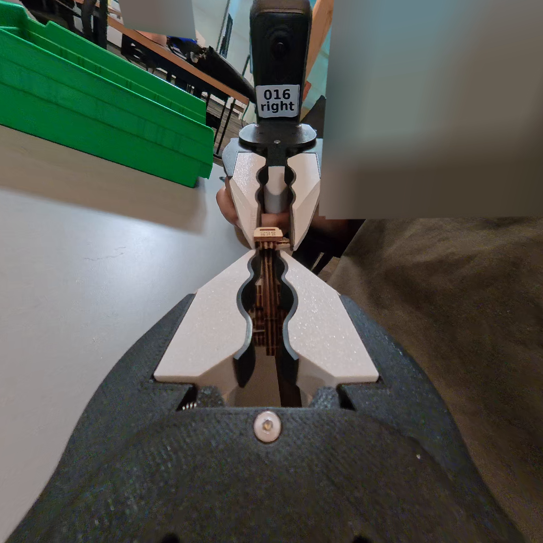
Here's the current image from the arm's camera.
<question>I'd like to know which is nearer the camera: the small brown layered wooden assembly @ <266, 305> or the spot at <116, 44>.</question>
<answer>The small brown layered wooden assembly @ <266, 305> is the nearer one.</answer>
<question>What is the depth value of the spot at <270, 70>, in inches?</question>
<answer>Maybe 7.4 in.</answer>
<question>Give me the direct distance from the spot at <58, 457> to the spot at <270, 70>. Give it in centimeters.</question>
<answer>Roughly 29.1 cm in a straight line.</answer>
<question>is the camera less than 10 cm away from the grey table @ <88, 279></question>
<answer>no</answer>
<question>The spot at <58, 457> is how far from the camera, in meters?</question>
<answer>Around 0.115 m.</answer>
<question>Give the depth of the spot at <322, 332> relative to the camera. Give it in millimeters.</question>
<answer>Estimated at 78 mm.</answer>
